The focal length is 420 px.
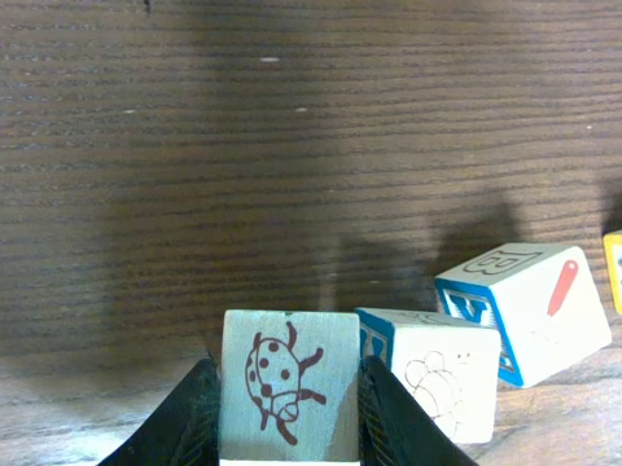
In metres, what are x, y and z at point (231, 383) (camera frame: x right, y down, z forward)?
(-0.017, 0.031, 0.086)

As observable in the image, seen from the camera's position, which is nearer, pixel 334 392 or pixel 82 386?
pixel 334 392

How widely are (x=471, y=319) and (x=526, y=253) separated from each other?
0.085 ft

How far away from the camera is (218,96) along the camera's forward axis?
124 millimetres

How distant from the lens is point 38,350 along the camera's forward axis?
4.35 inches

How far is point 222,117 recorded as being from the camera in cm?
12.4

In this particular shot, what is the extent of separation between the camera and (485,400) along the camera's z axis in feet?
0.36

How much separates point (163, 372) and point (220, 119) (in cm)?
7.6

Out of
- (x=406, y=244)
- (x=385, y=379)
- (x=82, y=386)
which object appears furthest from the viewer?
(x=406, y=244)

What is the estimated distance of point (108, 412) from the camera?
115 mm

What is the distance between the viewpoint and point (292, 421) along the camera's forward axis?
3.34 inches

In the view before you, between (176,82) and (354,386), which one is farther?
(176,82)

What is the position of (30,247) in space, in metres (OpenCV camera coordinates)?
(-0.077, 0.004, 0.110)

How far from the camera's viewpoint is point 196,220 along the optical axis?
4.80 inches

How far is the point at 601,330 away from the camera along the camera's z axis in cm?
12.3

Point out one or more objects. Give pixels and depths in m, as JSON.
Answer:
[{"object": "ladybug block", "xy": [289, 381], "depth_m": 0.087}]

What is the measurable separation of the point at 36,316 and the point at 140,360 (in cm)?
3.1
